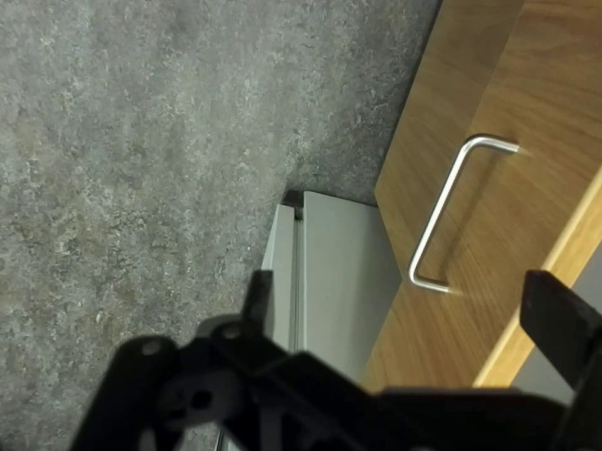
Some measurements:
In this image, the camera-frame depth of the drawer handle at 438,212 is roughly 289 millimeters.
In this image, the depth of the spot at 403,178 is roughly 793 millimeters.
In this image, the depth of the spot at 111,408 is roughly 90 millimeters.
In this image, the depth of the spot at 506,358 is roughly 239 millimeters.
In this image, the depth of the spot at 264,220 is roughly 1162 millimeters.
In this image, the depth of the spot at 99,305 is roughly 1286 millimeters.
